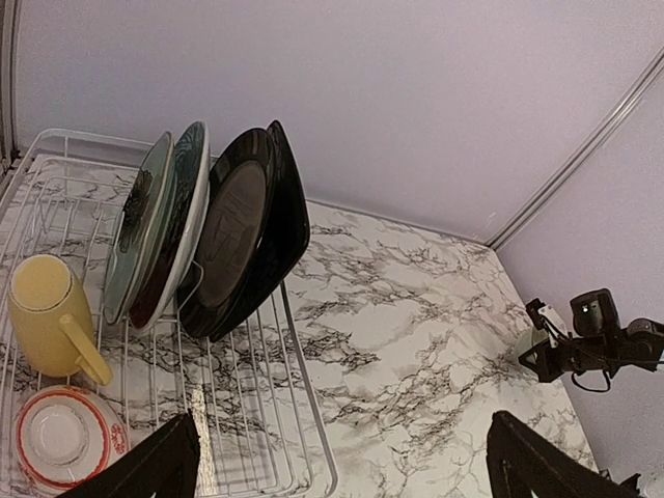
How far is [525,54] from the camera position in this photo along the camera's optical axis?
51.7 cm

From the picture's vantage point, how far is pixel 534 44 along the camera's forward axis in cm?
50.1

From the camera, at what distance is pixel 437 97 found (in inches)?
22.35

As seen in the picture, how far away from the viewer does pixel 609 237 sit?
69.0cm

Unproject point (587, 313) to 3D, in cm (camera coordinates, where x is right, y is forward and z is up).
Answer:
(37.9, 43.6, -8.8)

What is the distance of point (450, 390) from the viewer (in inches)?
20.55

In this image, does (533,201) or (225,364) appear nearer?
(225,364)

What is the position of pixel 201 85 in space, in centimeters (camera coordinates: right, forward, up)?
(-20.3, 45.2, 25.3)

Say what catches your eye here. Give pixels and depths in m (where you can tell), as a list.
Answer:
- dish rack (307,394): 0.402 m
- black plates (244,233)
- yellow mug (42,316): 0.190 m
- small red-and-white patterned bowl (60,436): 0.178 m

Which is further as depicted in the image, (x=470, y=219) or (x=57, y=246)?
(x=470, y=219)

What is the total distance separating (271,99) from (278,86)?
2.4 cm

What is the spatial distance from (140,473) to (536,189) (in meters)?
1.016

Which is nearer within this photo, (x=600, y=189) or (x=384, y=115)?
(x=384, y=115)

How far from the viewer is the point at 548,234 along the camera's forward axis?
2.788 feet

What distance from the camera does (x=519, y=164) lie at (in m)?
0.758

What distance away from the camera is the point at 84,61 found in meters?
0.355

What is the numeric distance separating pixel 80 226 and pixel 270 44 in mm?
364

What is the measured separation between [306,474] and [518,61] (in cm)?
73.8
